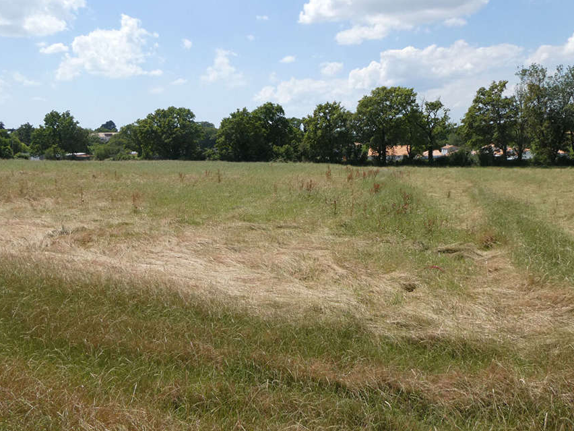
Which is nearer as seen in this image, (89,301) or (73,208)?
(89,301)

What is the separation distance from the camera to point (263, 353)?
14.4 feet

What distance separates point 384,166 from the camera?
52.8 m

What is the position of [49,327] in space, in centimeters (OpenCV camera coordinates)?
(-275, 129, 481)

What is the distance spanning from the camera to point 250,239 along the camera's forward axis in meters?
10.4

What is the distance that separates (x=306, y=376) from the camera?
4.06 meters

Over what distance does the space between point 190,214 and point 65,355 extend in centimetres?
966

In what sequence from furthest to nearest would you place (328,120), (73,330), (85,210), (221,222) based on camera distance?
(328,120), (85,210), (221,222), (73,330)

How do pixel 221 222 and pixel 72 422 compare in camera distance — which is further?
pixel 221 222

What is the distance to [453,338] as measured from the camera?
4.66 metres

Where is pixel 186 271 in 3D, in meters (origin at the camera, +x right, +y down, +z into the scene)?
(-1.84, 1.03, 7.48)

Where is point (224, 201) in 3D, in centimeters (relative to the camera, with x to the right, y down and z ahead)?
(-257, -60, 1655)

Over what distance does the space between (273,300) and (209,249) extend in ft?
12.7

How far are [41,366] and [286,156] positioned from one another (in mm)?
63319

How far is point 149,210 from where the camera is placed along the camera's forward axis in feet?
47.7

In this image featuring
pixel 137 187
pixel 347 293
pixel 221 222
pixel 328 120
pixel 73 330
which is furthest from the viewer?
pixel 328 120

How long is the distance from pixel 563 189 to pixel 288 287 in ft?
74.2

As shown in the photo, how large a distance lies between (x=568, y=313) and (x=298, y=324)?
380 cm

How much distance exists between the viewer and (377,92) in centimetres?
5770

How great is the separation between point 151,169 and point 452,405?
38407mm

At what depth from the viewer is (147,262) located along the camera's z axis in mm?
8191

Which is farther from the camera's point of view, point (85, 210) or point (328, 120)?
point (328, 120)

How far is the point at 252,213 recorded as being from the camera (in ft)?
45.7
